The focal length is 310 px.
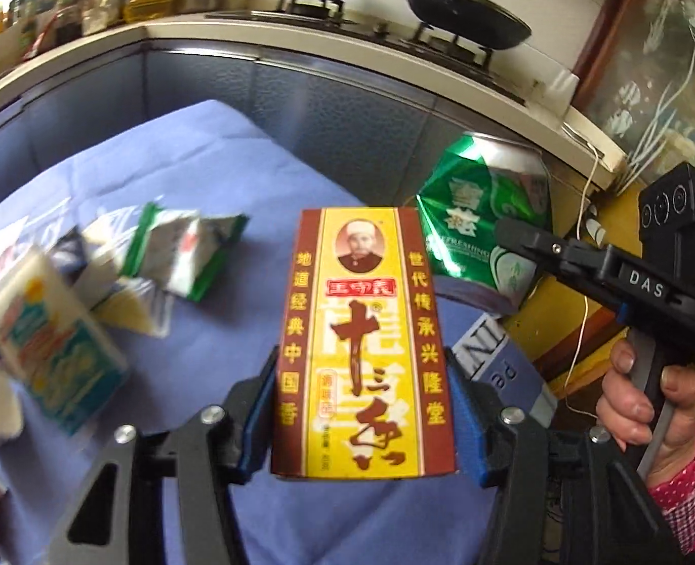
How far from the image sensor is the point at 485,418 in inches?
3.01

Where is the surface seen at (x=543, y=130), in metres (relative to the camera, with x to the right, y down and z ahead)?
(0.341, -0.268, 0.422)

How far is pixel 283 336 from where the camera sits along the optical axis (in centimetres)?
11.2

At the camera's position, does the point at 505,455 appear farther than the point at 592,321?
No

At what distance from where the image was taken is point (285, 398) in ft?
0.322

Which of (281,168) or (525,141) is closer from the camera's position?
(281,168)

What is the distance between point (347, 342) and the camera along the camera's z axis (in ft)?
0.360

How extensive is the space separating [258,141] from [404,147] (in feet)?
1.080

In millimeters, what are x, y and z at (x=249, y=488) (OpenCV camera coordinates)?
(-61, 124, 153)

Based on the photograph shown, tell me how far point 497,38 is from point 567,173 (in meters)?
0.353

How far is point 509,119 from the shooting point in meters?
0.437

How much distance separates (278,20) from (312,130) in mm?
297

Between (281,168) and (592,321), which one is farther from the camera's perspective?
(592,321)

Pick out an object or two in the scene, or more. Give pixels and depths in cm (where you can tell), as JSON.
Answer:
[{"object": "blue-covered table", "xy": [215, 164], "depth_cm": 29.4}, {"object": "small carton", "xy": [58, 356]}, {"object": "white cable", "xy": [583, 324]}, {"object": "kitchen counter", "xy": [337, 42], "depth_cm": 43.8}]

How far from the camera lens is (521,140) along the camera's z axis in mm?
463

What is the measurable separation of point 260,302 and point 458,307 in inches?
6.57

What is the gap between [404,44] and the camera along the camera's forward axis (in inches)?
20.01

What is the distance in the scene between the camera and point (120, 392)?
0.159 metres
